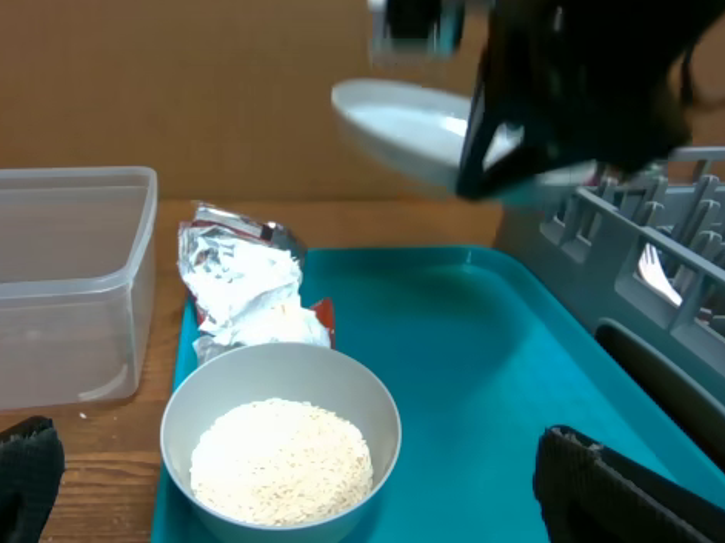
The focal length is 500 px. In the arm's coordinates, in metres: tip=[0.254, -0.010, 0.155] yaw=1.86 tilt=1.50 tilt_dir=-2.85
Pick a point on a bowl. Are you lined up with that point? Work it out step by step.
Bowl: pixel (279, 442)
Spot straight below the gripper: below the image
Error right in the image ≈ -0.005 m
Error up in the image ≈ 0.128 m
Image right, in the arm's axes = (cos(yaw), sin(yaw)) = (cos(1.86), sin(1.86)) = (-0.285, 0.958)
Image up, in the arm's axes = (-sin(yaw), cos(yaw)) = (-0.958, -0.285)
Move = error right * image right + error up * image up = -0.005 * (-0.285, 0.958) + 0.128 * (-0.958, -0.285) = (-0.121, -0.041) m
Target = tip + move = (0.254, -0.010) + (-0.121, -0.041) = (0.133, -0.051) m
Distance to move = sqrt((-0.121)^2 + (-0.041)^2) = 0.128 m
Lined up (within 0.02 m)? 0.128 >= 0.02, so no
